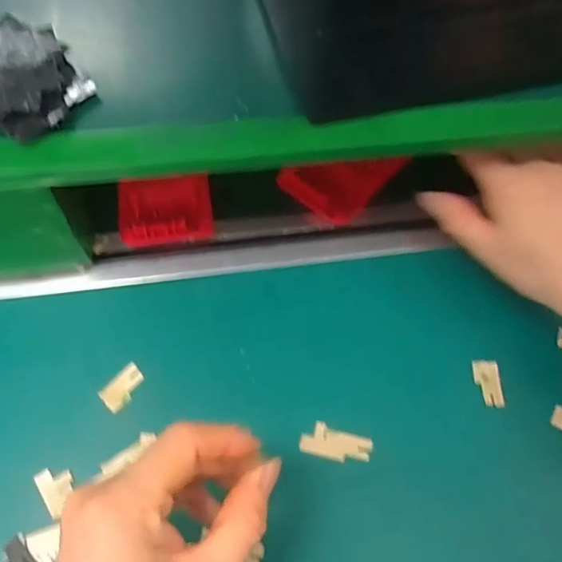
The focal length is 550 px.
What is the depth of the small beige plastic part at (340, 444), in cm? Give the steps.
Opposite edges: (302, 435), (371, 455)
Real span ≈ 4.2 cm
Span in the image = √((371 − 302)² + (455 − 435)²) = 72 px
Depth = focal length × real span / span in the image = 550 × 4.2 / 72 = 32.1 cm
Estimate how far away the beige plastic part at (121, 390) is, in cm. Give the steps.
Opposite edges: (140, 370), (105, 405)
Real span ≈ 3.0 cm
Span in the image = √((140 − 105)² + (405 − 370)²) = 49 px
Depth = focal length × real span / span in the image = 550 × 3.0 / 49 = 33.7 cm
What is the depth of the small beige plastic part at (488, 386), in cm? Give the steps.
Opposite edges: (484, 360), (492, 407)
Real span ≈ 3.0 cm
Span in the image = √((492 − 484)² + (407 − 360)²) = 48 px
Depth = focal length × real span / span in the image = 550 × 3.0 / 48 = 34.4 cm
